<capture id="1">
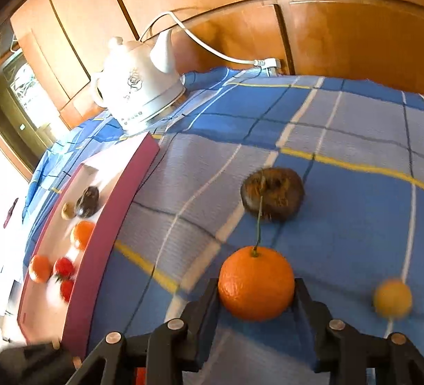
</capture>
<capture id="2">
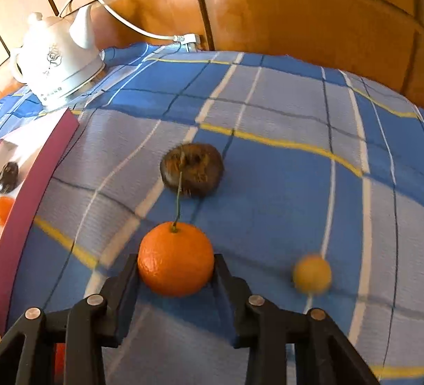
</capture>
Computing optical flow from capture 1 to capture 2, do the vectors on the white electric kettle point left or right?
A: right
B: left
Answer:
B
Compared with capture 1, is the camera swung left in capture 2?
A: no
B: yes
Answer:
A
